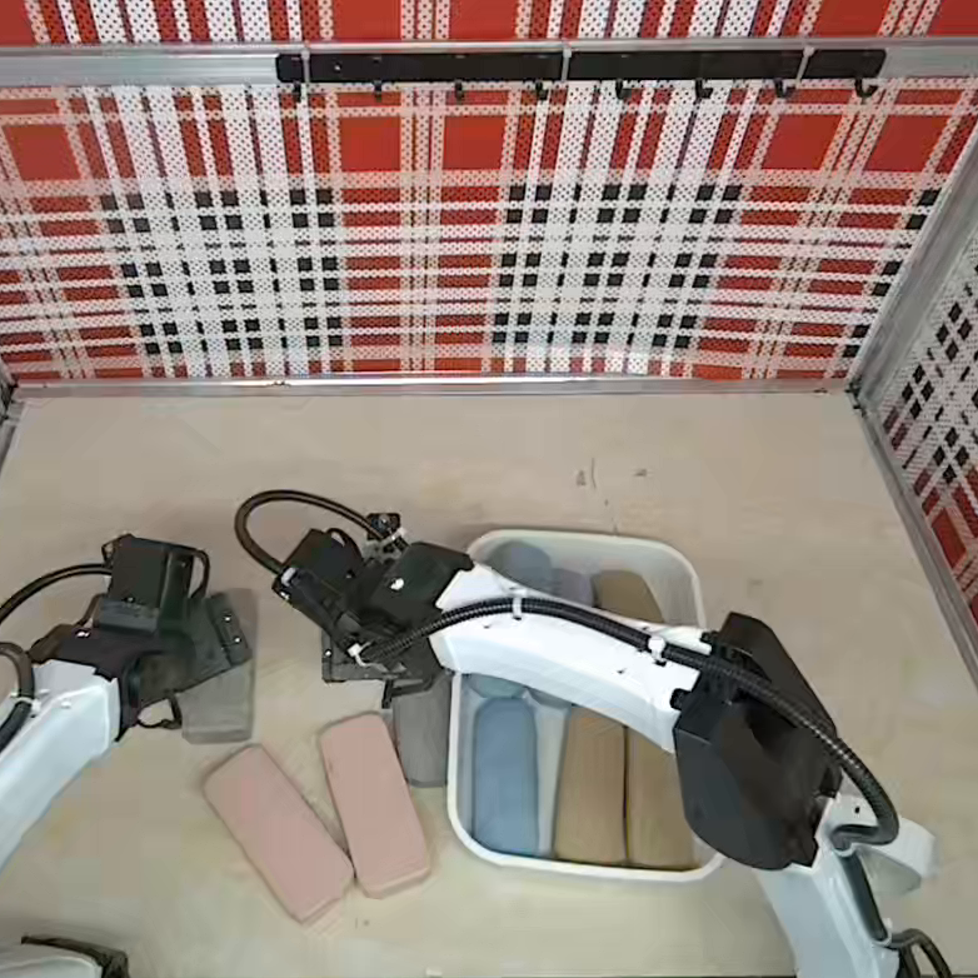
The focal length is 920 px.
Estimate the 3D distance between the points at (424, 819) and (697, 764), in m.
0.411
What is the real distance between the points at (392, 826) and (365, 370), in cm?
64.7
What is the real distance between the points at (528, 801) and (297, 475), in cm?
49.4
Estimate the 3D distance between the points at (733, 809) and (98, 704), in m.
0.386
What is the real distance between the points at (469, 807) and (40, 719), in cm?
45.6
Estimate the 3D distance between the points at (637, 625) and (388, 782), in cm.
40.2
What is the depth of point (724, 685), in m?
0.564
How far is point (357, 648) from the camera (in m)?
0.630
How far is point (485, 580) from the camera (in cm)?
62.8
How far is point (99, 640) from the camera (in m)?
0.634
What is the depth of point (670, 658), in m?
0.529
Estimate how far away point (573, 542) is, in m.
0.994
